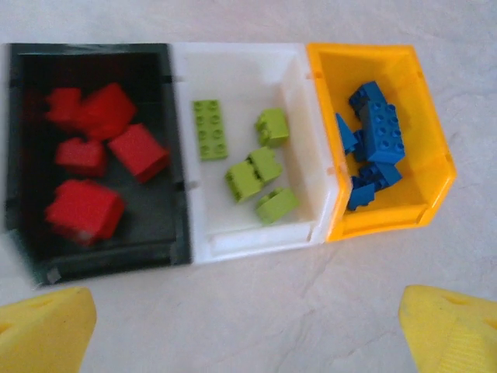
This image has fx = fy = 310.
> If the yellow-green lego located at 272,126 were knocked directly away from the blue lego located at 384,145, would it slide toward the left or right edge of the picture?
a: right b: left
b
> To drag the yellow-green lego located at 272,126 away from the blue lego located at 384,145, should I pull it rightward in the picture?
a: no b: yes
a
